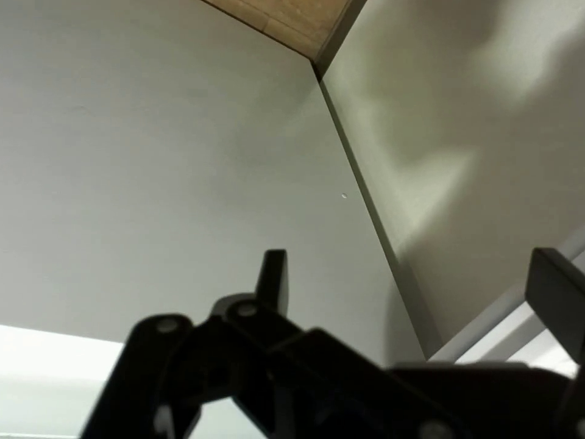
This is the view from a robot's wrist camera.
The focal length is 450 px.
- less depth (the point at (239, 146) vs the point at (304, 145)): point at (239, 146)
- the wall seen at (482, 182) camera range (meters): 0.692
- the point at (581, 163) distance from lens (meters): 0.558
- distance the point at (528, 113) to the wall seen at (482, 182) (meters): 0.123
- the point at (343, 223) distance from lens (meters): 0.762
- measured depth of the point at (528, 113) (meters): 0.658
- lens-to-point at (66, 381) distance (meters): 0.438
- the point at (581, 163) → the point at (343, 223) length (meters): 0.364
